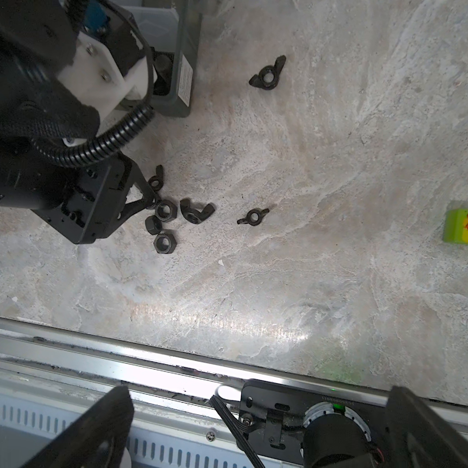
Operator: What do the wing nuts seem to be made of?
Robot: They seem to be made of dark metal.
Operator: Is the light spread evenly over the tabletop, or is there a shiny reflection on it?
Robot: There is a shiny reflection on the lower part of the tabletop, near the metal rail.
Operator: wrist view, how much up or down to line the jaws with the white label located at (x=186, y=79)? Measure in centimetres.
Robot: Should be 11.1 cm up.
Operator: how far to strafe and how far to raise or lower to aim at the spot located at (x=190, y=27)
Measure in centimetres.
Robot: Slide 7.0 cm to the left and 15.2 cm up.
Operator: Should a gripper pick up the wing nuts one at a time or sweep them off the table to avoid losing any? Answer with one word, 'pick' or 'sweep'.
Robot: Pick
